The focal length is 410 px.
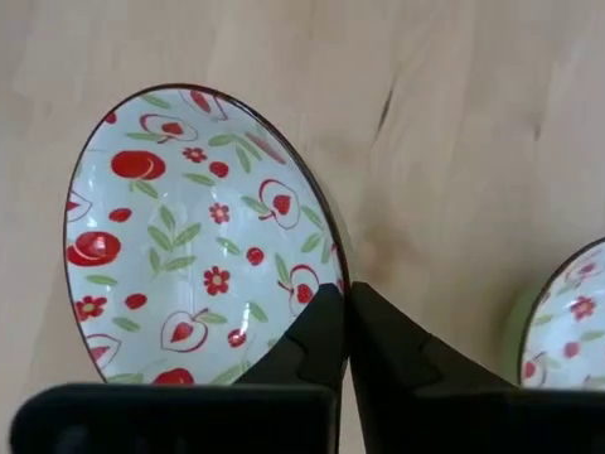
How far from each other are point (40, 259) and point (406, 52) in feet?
0.740

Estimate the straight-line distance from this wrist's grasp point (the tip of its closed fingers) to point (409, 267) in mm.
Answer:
123

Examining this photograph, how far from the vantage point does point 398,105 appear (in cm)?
23.0

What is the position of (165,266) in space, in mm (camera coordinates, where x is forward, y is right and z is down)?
(150, -51, 15)

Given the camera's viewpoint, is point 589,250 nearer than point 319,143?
Yes

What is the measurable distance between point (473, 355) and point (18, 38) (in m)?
0.295

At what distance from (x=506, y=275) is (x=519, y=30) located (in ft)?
0.472

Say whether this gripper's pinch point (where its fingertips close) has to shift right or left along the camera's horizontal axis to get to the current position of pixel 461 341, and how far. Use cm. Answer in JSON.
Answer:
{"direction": "right", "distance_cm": 7.9}

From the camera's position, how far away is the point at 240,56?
223 millimetres

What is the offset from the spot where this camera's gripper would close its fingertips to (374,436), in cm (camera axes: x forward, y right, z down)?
(-4.0, 0.5, 1.6)

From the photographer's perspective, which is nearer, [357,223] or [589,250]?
[589,250]

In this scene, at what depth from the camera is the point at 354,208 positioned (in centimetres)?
22.1

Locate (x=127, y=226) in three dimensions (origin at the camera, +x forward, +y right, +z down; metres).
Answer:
(0.146, -0.063, 0.000)

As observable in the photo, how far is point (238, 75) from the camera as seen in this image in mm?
221

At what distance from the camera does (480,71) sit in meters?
0.237

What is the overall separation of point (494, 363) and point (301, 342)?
0.192m

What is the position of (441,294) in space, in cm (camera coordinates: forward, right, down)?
(22.2, 7.5, 3.7)

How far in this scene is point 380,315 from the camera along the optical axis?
3.31 inches

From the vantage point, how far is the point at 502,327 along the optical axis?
0.736 ft

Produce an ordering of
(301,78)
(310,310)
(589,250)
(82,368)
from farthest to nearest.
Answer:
(301,78), (82,368), (589,250), (310,310)

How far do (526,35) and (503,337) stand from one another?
0.574 ft

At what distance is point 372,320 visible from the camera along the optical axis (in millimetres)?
81

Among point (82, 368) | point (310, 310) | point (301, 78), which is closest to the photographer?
point (310, 310)

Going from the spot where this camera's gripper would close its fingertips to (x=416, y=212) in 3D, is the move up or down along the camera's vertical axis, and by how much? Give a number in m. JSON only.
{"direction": "up", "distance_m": 0.028}

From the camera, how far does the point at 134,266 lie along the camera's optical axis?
0.148m
